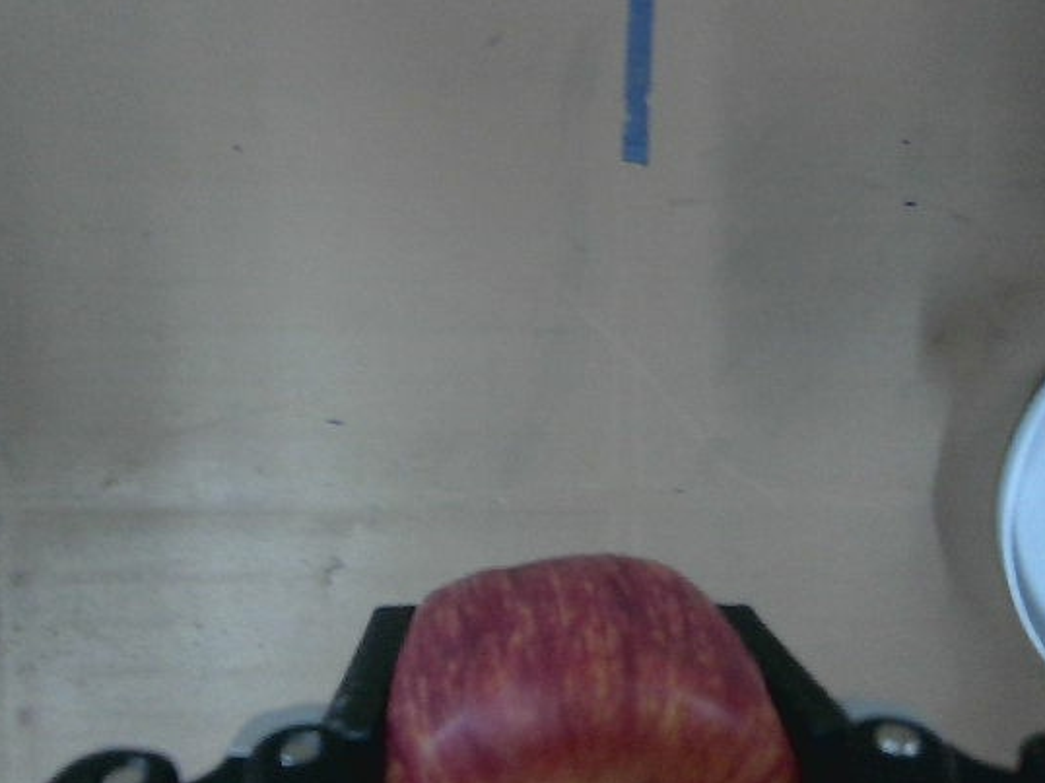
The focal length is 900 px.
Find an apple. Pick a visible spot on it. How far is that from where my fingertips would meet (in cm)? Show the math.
Where the fingertips would meet: pixel (564, 658), depth ≈ 16.0 cm
Apple: pixel (566, 675), depth ≈ 11.0 cm
Ahead = object depth − fingertip depth = 11.0 − 16.0 = -5.0 cm
Right of the fingertips ≈ -0.3 cm
Down from the fingertips ≈ -1.7 cm
Total distance = √(ahead² + right² + down²) = √((-5.0)² + (-0.3)² + (-1.7)²) = 5.3 cm
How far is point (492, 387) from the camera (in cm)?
35.5
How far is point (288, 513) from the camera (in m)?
0.358
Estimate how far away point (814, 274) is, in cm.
35.5
